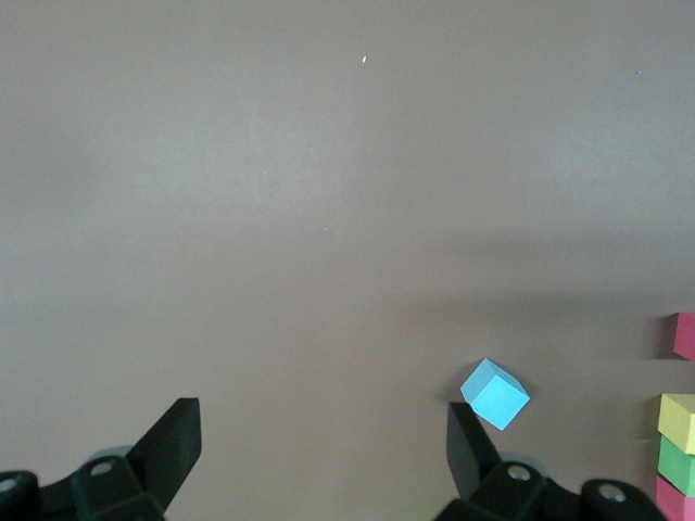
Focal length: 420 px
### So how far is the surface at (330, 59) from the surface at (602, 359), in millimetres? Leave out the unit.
579

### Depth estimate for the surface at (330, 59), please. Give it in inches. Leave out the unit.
22.6

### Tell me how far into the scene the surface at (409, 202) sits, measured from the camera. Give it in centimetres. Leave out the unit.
59.6

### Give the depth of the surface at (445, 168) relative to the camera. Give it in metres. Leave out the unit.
0.585

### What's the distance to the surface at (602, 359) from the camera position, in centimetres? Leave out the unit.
61.2

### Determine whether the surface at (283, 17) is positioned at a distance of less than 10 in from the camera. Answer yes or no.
No.

